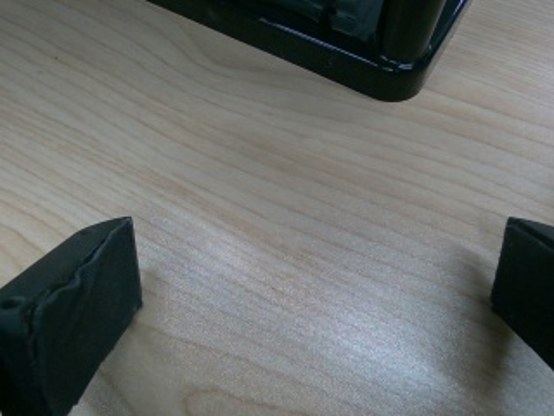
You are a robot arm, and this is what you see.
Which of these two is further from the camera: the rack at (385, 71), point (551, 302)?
The rack at (385, 71).
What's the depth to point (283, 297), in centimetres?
9.4 cm.
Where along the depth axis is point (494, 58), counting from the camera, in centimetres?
13.2 cm.
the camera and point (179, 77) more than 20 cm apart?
No.
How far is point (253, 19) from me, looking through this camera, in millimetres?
129 mm.
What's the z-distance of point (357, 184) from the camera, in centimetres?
10.9 cm.
